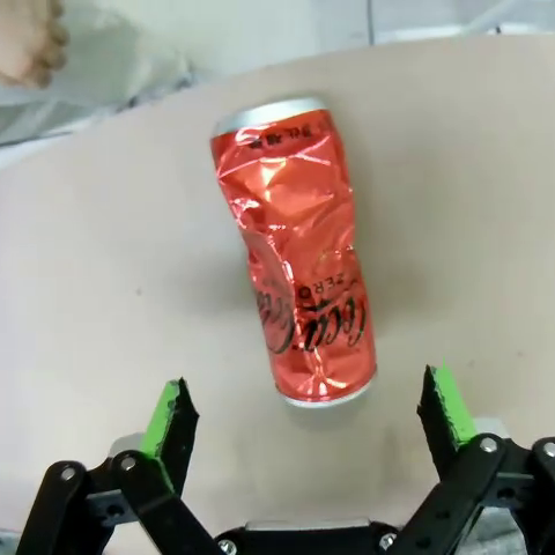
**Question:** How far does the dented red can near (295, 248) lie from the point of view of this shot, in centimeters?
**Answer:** The dented red can near (295, 248) sits about 15.7 cm away.

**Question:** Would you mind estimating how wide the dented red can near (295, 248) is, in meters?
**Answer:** Looks like 0.045 m.

